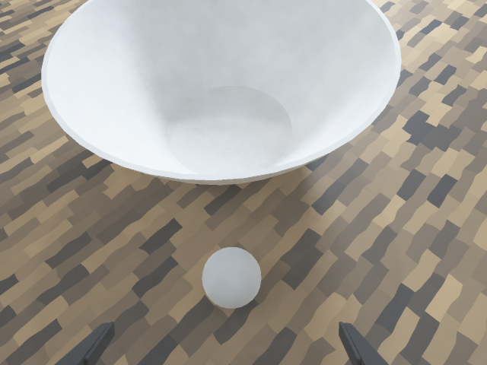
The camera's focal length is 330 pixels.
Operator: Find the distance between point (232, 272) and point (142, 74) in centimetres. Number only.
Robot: 21.0
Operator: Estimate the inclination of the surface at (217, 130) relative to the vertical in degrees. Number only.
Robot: 90
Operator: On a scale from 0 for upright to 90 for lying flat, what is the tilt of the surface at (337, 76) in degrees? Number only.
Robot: 34
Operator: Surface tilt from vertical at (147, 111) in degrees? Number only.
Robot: 35
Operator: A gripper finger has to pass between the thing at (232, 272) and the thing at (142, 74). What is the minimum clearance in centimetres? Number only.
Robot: 4.3
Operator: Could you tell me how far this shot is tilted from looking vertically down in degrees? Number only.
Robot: 33
